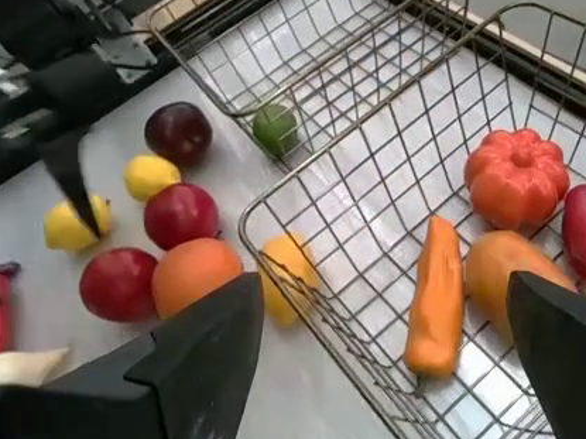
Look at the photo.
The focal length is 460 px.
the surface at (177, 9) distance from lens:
67.5cm
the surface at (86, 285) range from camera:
41.8cm
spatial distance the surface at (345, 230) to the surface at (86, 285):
23.2cm
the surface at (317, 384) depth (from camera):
36.2cm
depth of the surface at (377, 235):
41.1cm
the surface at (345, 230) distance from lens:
42.5cm
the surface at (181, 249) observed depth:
39.1cm
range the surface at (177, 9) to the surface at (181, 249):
43.9cm
